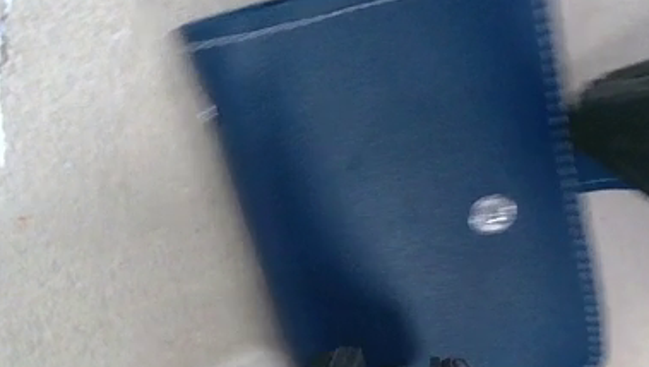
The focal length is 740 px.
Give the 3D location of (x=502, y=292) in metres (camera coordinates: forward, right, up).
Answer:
(0.163, 0.041, -0.025)

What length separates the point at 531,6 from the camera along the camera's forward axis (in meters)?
0.154

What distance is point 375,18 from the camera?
0.146 m

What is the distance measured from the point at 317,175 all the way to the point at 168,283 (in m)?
0.039

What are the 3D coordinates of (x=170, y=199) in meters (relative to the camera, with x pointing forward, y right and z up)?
(0.155, -0.030, -0.004)

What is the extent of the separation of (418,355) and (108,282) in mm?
66

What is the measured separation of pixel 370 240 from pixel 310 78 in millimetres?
35

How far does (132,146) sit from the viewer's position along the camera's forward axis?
150 millimetres

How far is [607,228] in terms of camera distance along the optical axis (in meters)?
0.191

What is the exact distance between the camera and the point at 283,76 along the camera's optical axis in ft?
0.470

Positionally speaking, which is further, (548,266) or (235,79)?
(548,266)

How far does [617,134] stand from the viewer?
0.482 feet

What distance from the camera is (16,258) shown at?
0.148 m

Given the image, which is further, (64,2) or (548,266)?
(548,266)

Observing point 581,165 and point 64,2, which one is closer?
point 64,2

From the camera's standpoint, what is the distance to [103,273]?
0.504 ft

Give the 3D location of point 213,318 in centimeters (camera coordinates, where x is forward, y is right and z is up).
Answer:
(16.2, -2.3, -2.9)

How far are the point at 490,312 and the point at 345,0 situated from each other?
0.074 meters

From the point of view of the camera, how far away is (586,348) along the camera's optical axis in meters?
0.172

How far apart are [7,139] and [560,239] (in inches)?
4.53

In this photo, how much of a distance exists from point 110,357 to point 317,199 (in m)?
0.055
